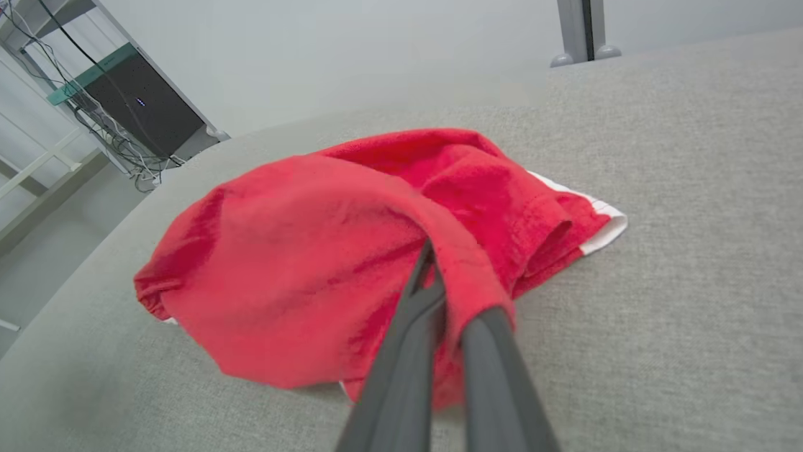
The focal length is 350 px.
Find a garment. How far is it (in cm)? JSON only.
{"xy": [276, 270], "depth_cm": 17.6}
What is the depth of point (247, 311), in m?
0.18
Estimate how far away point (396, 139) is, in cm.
23.8
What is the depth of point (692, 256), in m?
0.16
